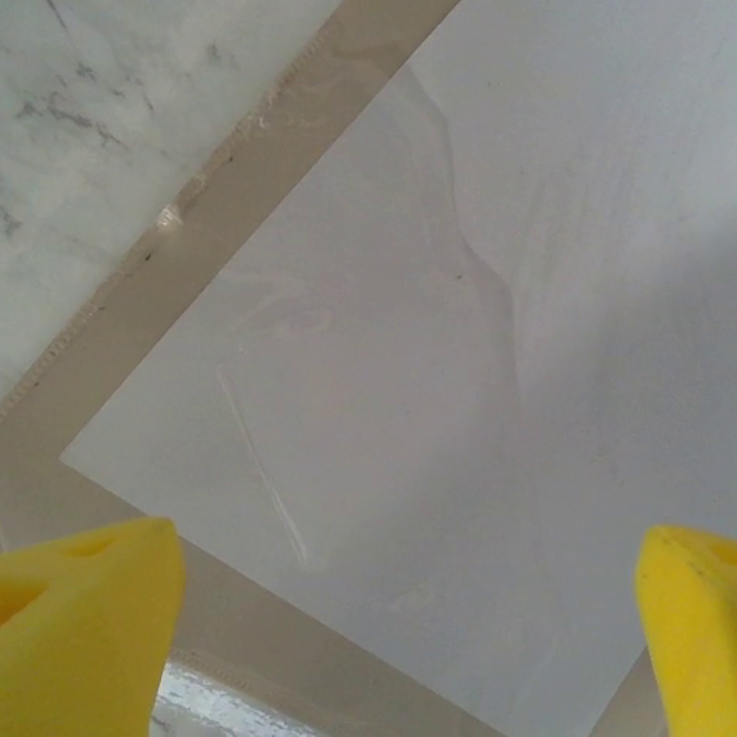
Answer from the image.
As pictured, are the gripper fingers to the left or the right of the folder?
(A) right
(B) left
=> A
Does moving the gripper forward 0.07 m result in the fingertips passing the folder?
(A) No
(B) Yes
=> A
